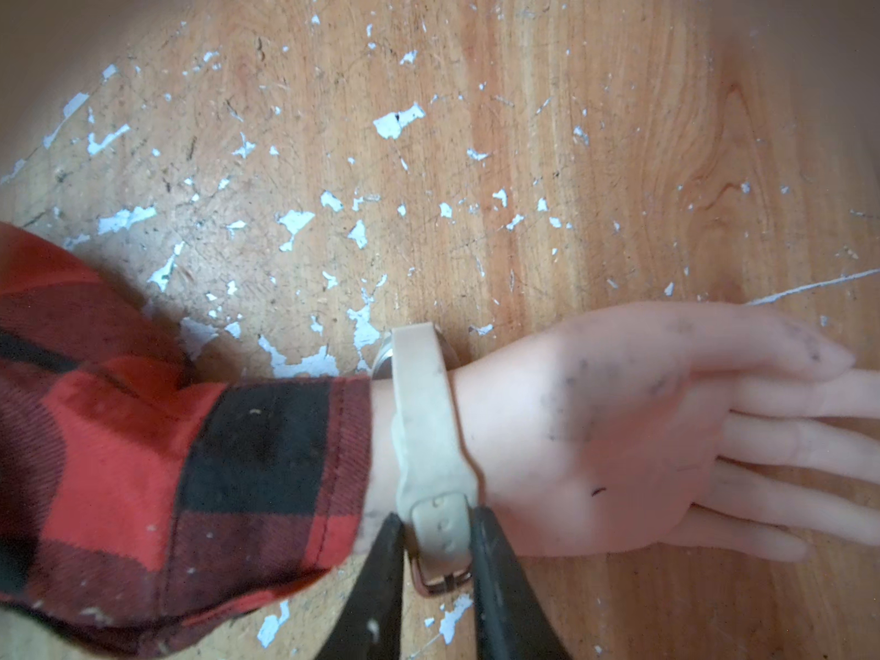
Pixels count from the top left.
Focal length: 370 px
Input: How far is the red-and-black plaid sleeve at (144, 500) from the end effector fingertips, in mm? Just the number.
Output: 73
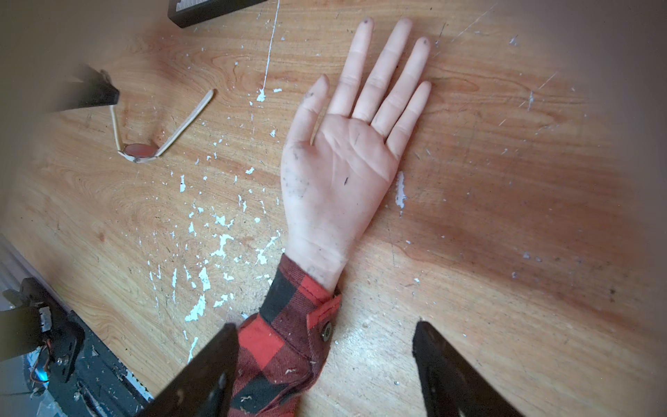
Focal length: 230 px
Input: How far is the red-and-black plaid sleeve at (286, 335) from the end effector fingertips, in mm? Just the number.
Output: 78
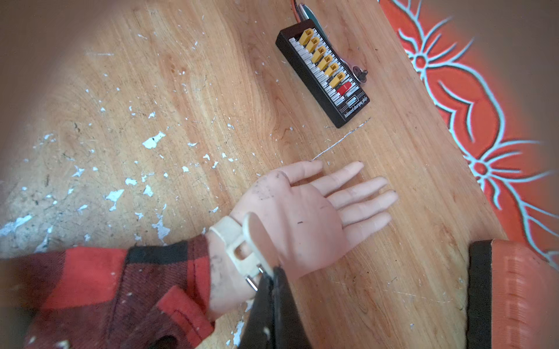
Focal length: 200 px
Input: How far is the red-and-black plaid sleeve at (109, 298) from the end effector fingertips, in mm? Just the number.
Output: 80
